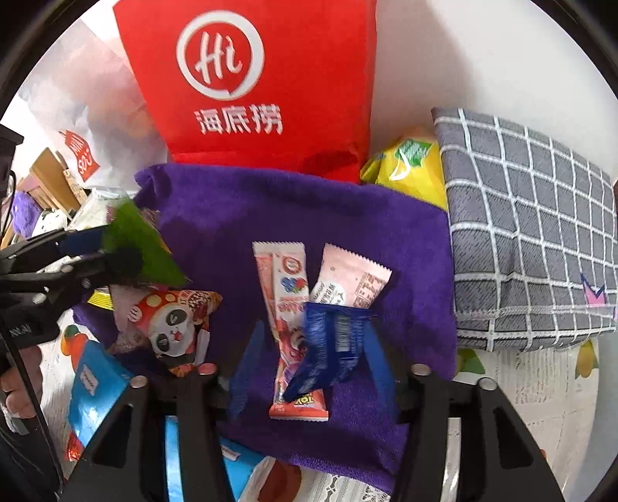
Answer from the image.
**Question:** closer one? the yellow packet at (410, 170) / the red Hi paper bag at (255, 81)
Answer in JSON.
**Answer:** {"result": "red Hi paper bag"}

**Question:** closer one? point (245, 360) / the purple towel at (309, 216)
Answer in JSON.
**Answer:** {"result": "point (245, 360)"}

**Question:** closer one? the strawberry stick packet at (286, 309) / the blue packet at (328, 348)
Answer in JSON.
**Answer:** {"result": "blue packet"}

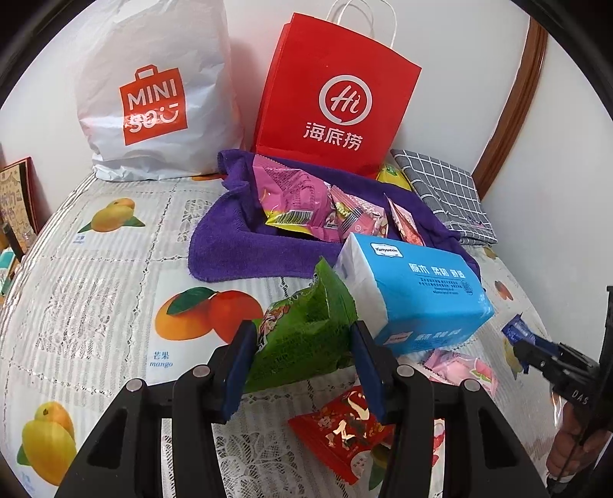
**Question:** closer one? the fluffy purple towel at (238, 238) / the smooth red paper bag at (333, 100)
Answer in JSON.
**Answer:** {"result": "fluffy purple towel"}

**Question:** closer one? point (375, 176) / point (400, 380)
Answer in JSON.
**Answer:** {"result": "point (400, 380)"}

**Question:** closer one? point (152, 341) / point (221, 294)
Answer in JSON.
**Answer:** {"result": "point (152, 341)"}

